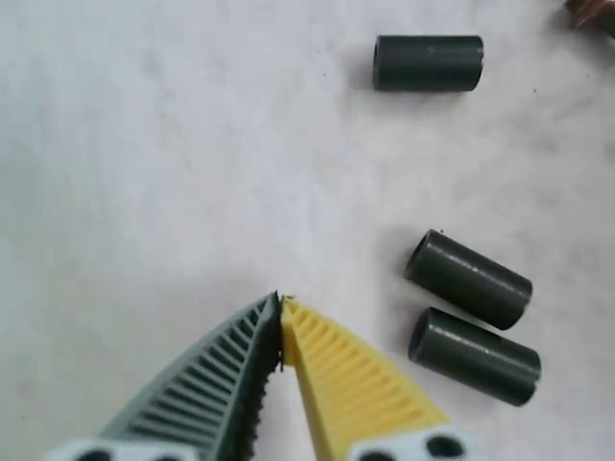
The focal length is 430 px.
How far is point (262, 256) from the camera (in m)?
0.149
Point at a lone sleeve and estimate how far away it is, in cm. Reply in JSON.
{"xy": [428, 63], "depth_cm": 14.6}
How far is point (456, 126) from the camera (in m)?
0.156
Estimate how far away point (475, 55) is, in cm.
14.5
